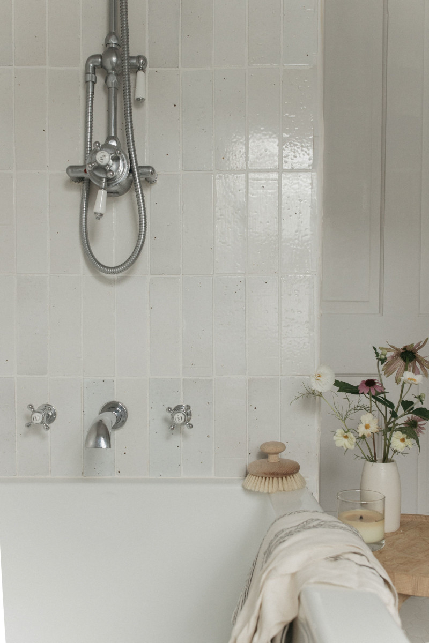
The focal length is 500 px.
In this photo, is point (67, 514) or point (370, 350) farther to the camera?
point (370, 350)

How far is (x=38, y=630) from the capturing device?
1053 millimetres

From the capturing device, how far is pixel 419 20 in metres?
1.73

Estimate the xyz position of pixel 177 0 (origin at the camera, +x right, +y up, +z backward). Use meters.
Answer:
(-0.09, 0.74, -1.15)

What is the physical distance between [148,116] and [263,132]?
0.27 metres

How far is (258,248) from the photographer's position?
1163 mm

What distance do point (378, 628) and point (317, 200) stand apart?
0.89 m

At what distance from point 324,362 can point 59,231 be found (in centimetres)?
103

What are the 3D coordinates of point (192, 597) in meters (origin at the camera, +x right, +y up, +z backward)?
(-0.05, -0.58, -1.05)

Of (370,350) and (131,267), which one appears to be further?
(370,350)

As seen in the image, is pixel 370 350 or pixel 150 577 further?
pixel 370 350

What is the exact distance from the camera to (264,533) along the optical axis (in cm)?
104

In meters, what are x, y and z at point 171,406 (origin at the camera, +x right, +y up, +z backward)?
(-0.10, -0.20, -1.17)

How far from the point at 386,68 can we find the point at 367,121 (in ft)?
0.61

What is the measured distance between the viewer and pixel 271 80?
1150 millimetres

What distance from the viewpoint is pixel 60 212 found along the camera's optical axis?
1177 mm

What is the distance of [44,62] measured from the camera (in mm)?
1169

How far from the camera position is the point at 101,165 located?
3.46 ft

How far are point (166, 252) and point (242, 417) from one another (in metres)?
0.42

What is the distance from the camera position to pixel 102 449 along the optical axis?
1.16 meters

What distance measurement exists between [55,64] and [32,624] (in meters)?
1.24
